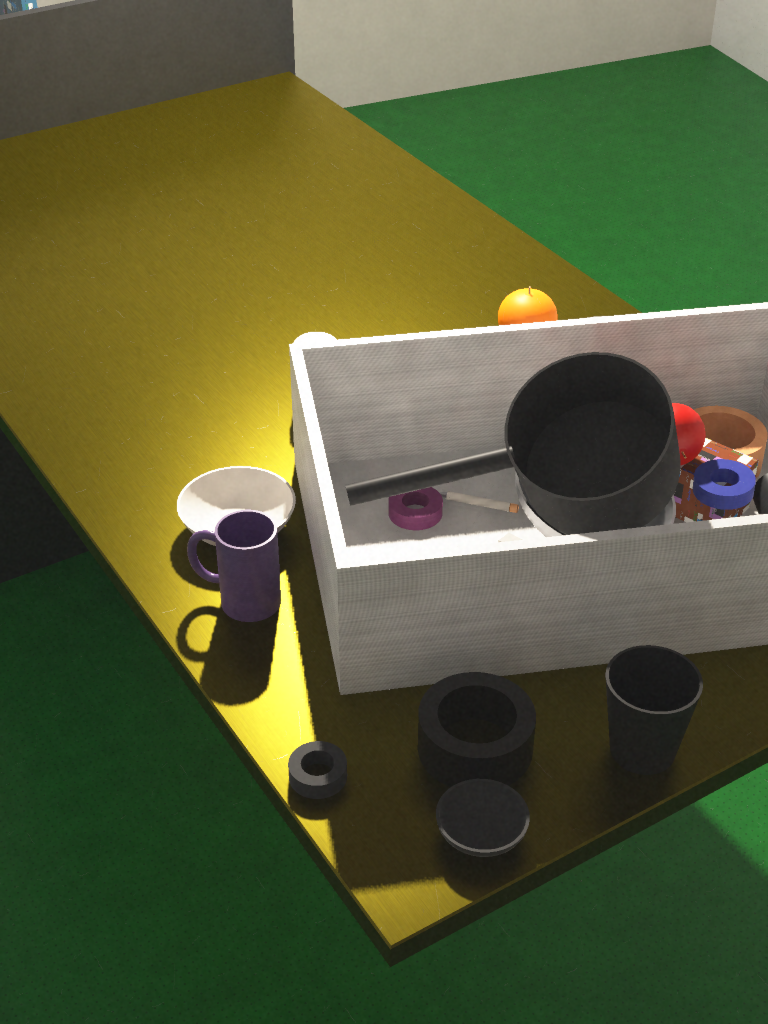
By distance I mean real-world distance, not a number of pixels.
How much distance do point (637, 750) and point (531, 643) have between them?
166 mm

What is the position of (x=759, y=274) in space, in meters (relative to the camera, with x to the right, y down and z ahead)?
(1.031, -0.652, 4.041)

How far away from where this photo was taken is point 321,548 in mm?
1542

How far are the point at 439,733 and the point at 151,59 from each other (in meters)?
1.633

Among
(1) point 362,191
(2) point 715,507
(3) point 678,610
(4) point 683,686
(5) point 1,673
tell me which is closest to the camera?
(4) point 683,686

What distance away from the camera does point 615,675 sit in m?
1.407

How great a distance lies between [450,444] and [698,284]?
2382 millimetres

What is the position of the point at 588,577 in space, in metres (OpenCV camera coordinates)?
(0.201, 0.065, 1.450)

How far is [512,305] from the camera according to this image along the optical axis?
6.454 feet

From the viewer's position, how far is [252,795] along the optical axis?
260.2cm

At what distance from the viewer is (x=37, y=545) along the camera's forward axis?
3041 millimetres

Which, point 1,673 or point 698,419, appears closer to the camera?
point 698,419

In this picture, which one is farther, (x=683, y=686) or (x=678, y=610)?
(x=678, y=610)

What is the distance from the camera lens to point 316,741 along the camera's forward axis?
1.421 m

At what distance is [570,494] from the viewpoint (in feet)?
5.063

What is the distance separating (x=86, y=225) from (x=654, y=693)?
50.16 inches

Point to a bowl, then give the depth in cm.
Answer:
(234, 495), 173.1 cm

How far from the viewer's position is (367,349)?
5.590ft
